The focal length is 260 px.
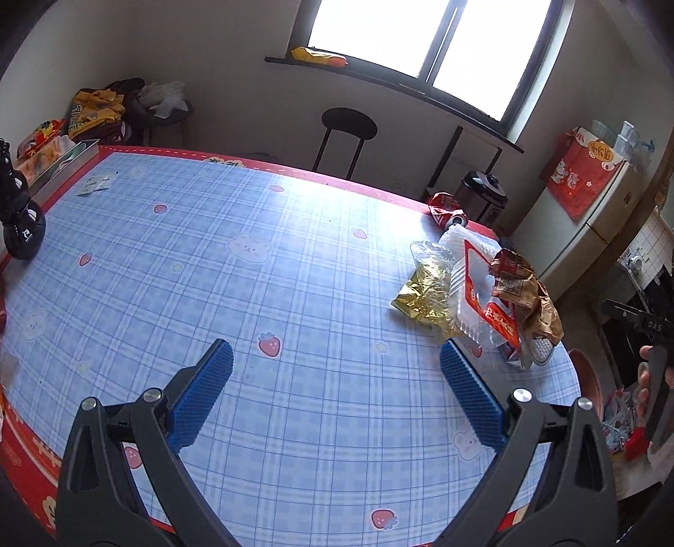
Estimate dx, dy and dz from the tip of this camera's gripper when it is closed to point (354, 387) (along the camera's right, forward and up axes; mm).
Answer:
(18, 136, -96)

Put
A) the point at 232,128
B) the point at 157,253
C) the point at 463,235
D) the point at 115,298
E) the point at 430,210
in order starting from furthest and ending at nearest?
the point at 232,128 → the point at 430,210 → the point at 463,235 → the point at 157,253 → the point at 115,298

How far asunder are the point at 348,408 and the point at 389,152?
4.377ft

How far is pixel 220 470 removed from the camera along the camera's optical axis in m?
0.168

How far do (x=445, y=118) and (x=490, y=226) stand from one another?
2.079 ft

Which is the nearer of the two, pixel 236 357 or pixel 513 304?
pixel 236 357

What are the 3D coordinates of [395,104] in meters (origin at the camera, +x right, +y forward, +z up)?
(0.286, 1.078, 0.821)

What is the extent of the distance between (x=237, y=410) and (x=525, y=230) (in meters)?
1.965

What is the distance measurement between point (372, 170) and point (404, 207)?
919mm

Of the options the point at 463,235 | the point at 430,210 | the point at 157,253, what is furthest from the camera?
the point at 430,210

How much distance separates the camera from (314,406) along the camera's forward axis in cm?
24.2

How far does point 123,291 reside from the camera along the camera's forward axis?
25.0 centimetres

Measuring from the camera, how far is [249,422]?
0.210 meters

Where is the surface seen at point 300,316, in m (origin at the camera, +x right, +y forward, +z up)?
(-0.045, 0.311, -0.057)

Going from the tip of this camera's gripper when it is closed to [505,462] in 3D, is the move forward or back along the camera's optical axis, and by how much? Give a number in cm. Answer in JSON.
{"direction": "back", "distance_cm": 9.1}

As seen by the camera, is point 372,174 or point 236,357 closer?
point 236,357

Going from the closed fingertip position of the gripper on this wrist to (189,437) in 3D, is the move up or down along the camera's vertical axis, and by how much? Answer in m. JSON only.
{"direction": "down", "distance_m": 0.020}

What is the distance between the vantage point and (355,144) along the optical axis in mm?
1242

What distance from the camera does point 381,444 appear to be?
0.226 meters

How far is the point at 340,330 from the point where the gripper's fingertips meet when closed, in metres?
0.186

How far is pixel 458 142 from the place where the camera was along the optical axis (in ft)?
4.068

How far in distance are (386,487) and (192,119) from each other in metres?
1.490

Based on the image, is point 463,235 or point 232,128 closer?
point 463,235

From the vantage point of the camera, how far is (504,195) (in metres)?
1.102

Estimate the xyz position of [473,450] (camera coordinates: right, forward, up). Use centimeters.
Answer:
(17.0, 23.4, -22.7)

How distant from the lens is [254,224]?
395 mm

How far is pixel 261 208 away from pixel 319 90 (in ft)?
3.056
